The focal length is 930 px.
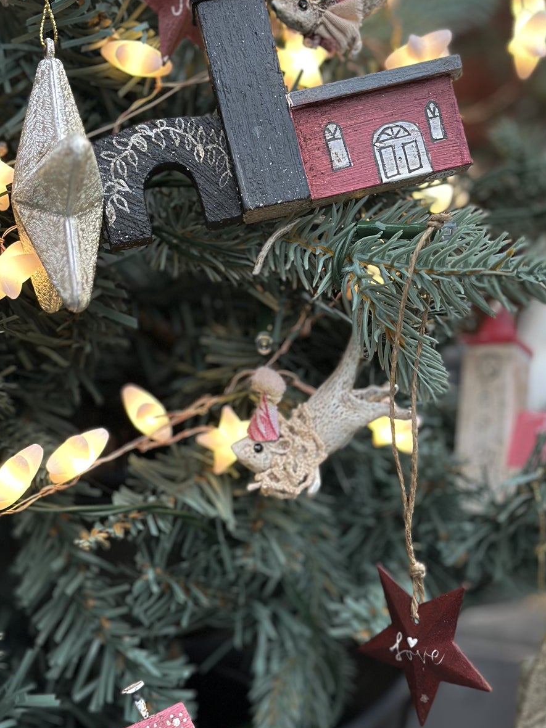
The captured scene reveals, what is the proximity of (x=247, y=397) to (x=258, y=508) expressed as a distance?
0.06 m

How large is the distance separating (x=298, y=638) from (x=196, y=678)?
0.37ft

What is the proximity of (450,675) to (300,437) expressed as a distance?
108 millimetres

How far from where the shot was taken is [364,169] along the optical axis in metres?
0.34

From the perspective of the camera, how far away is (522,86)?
1023 mm

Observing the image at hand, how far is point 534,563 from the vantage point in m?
0.51

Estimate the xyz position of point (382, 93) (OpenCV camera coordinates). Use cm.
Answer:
(4, -10, 35)

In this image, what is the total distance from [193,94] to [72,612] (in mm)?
241

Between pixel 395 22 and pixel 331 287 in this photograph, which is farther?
pixel 395 22

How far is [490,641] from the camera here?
3.02ft

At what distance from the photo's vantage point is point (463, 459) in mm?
514

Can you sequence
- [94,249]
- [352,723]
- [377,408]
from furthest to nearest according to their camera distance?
[352,723] → [377,408] → [94,249]

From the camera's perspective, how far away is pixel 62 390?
439 mm

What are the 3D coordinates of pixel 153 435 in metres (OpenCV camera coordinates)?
(-0.05, 0.03, 0.41)

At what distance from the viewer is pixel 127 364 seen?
509 mm

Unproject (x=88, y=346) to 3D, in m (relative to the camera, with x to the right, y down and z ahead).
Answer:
(-0.08, -0.01, 0.40)

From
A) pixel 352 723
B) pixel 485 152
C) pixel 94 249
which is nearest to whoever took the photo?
pixel 94 249

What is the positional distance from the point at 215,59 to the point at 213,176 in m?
0.04

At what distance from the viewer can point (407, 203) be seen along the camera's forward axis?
0.37 metres

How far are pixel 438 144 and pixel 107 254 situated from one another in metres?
0.14

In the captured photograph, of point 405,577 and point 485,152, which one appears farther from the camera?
point 485,152

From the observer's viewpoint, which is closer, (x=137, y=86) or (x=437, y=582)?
(x=137, y=86)

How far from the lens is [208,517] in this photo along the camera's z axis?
44 centimetres
